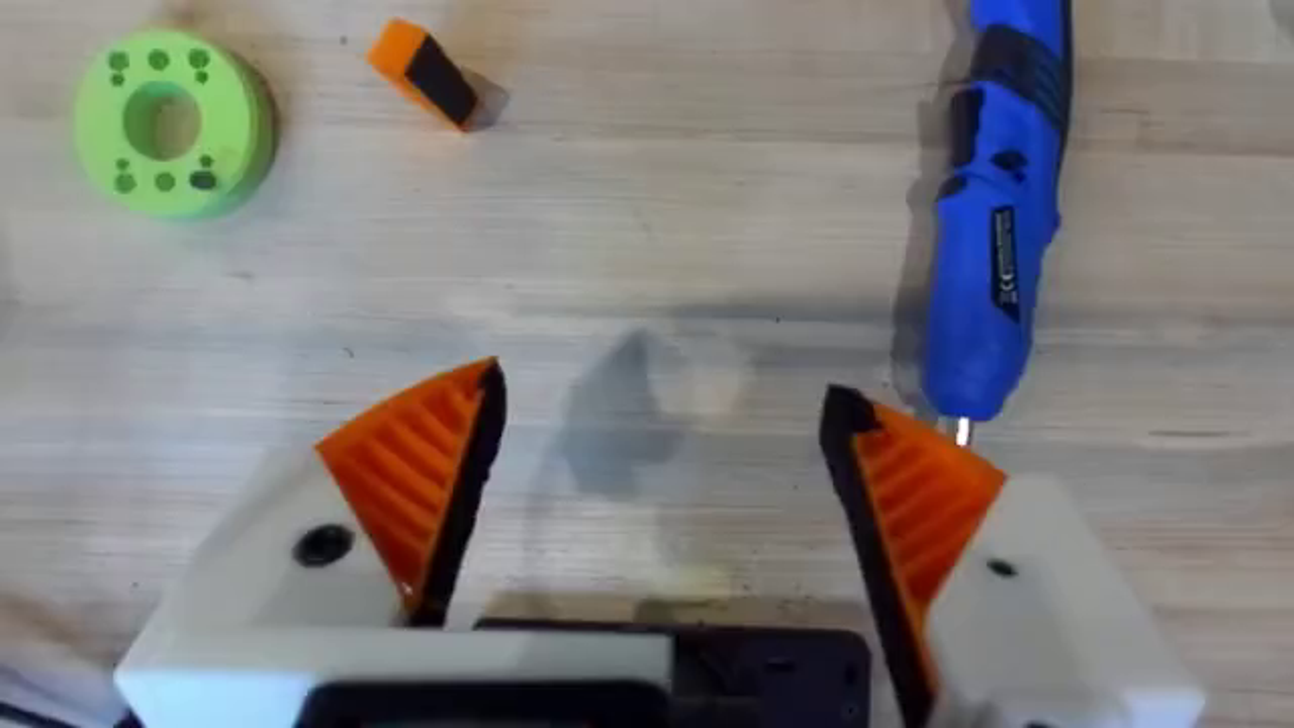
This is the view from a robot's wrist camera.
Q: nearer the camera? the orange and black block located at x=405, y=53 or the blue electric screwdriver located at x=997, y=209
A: the orange and black block
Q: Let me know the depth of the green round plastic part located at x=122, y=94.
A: Estimated at 34.8 cm.
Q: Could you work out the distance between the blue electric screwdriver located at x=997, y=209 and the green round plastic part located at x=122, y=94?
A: Roughly 40.7 cm in a straight line.
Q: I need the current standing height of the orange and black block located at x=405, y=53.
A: Its top is 8.8 cm up.
